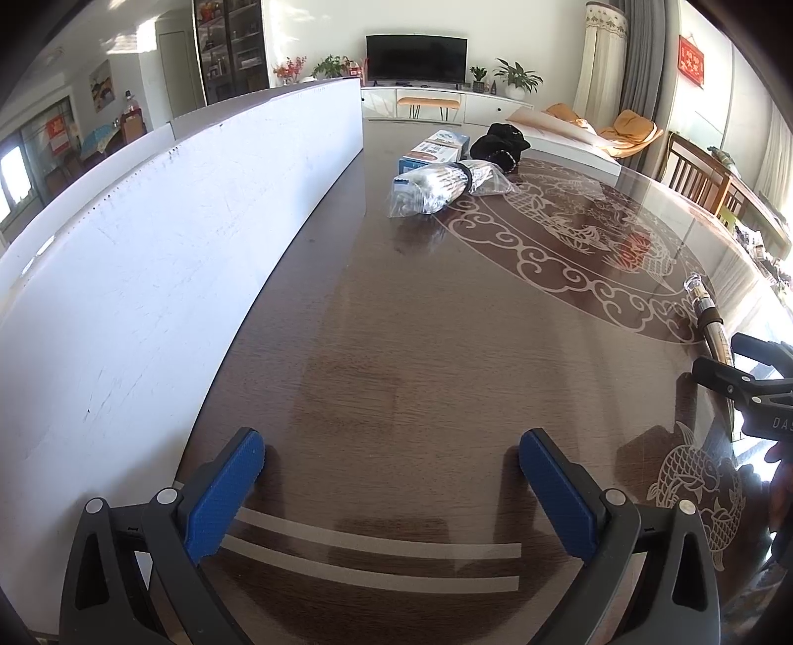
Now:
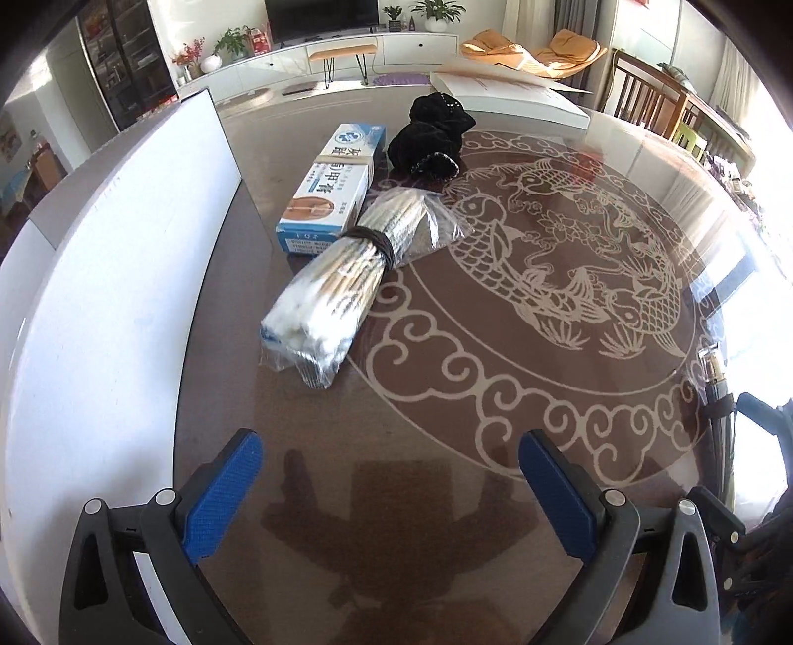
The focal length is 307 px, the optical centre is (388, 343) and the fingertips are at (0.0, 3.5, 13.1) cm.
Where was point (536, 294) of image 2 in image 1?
[558, 226]
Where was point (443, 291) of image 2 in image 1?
[499, 210]
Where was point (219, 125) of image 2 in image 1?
[360, 104]
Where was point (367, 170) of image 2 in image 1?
[457, 151]
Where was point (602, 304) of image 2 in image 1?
[606, 244]
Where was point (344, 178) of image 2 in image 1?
[443, 150]
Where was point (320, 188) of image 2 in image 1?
[428, 150]
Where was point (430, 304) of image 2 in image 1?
[490, 212]
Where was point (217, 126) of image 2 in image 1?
[357, 101]
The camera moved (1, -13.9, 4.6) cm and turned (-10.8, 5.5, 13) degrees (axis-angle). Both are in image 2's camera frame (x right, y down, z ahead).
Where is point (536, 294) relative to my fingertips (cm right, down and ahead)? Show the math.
Match in image 1: (558, 226)
Lens distortion: too large to triangulate
Depth: about 15.7 cm
Right of the camera: about 8.3 cm
Down from the camera: about -2.8 cm
From the fingertips = (right, down, depth) - fingertips = (8.3, -2.8, 15.7) - (0.0, 3.5, 13.1) = (8.3, -6.3, 2.6) cm
Would the fingertips close on that exact spot? no
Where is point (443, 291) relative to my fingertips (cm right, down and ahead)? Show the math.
Match in image 1: (499, 210)
Lens distortion: too large to triangulate
Depth: about 16.0 cm
Right of the camera = (x - centre x) * depth / focal length = (443 - 388) * 16.0 / 307 = 2.9 cm
Down from the camera = (y - centre y) * depth / focal length = (291 - 343) * 16.0 / 307 = -2.7 cm
From the fingertips = (right, down, depth) - fingertips = (2.9, -2.7, 16.0) - (0.0, 3.5, 13.1) = (2.9, -6.2, 2.9) cm
Would the fingertips close on that exact spot? no
